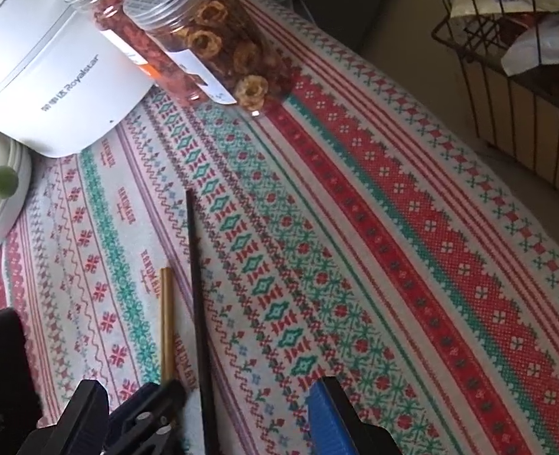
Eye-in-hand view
Estimate how far from the lens the point at (533,179) is. 47.3cm, roughly.
Estimate how far from the lens the point at (548,165) is. 41.5cm, roughly.
Estimate how far from the lens the point at (78,13) is. 27.8cm, roughly.
Estimate how far from the lens the point at (62,264) is. 34.3cm, roughly.
Estimate how far from the lens the point at (2,338) is. 11.1cm, roughly.
Estimate how far from the lens the point at (497,191) is. 21.6cm, roughly.
